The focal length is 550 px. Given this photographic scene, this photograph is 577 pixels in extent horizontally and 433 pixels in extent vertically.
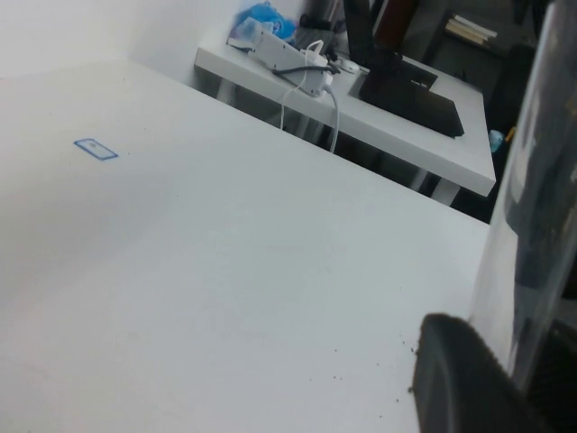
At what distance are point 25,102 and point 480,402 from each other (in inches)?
23.39

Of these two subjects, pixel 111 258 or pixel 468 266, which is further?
pixel 468 266

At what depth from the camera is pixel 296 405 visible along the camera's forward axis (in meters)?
0.333

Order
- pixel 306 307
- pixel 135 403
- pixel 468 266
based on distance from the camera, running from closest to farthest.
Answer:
pixel 135 403 → pixel 306 307 → pixel 468 266

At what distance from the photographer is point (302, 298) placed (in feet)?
1.432

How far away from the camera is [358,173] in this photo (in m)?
0.721

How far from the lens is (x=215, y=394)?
320mm

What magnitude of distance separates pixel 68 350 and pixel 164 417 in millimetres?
67

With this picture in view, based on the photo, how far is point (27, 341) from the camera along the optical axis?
305mm

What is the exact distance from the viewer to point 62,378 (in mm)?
293

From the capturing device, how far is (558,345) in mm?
103

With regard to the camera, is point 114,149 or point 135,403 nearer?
point 135,403

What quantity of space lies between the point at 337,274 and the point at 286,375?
14.9 cm

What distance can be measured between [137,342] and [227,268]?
0.382 feet

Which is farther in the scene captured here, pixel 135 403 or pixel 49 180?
pixel 49 180

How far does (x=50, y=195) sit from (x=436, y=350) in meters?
0.399

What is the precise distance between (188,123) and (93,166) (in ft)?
0.635

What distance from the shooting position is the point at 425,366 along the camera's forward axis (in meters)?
0.112

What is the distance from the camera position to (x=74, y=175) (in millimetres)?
474

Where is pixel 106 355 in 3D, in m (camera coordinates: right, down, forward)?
(-0.105, 0.078, 0.317)

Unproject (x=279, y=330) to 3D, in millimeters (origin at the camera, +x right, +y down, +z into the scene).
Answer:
(-8, 79, 391)

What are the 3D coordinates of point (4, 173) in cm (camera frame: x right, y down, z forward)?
(-22.6, -3.7, 43.7)

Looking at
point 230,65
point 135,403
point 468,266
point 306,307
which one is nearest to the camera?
point 135,403
